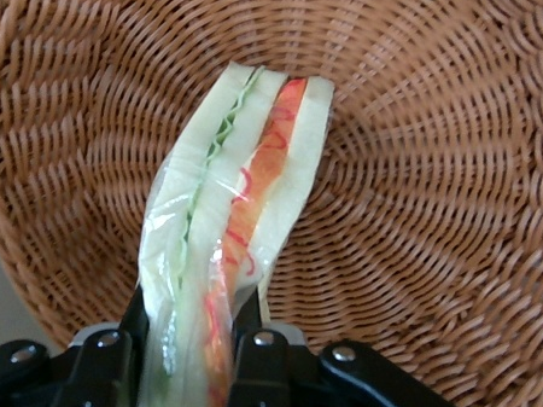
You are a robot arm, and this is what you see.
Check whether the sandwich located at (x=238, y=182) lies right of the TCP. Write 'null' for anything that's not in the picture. yes
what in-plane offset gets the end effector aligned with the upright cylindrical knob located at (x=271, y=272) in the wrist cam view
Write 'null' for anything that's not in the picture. null
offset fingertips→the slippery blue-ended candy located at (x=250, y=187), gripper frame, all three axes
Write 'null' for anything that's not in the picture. null
